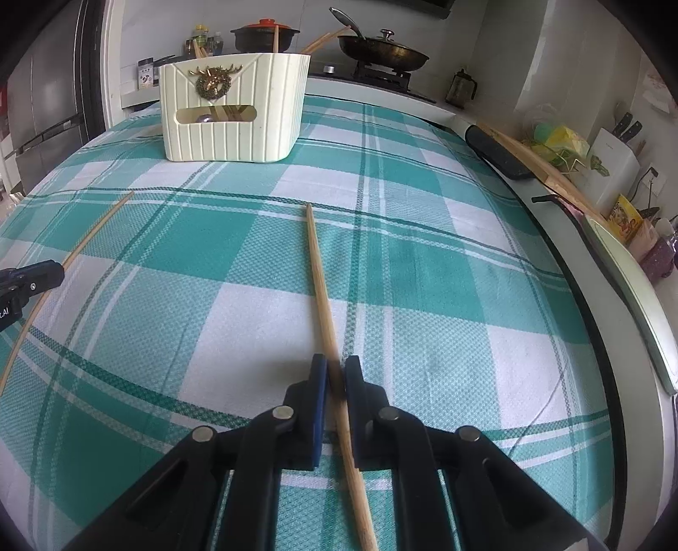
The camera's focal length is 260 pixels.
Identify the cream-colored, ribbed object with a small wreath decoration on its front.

It is a storage basket or container holding some utensils.

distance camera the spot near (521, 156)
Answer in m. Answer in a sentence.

That's 0.308 m.

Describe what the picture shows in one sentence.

A black gripper is closed around a wooden chopstick over a green and white checked cloth in a kitchen, with another gripper and stick at the left and a cream container and cookware at the back.

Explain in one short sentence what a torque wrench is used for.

A torque wrench is used to tighten bolts or nuts to a specific torque.

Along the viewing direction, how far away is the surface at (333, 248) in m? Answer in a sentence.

Its depth is about 0.184 m.

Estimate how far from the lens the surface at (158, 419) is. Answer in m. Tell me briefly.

Maybe 0.093 m.

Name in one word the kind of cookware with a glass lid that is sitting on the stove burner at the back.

Pan

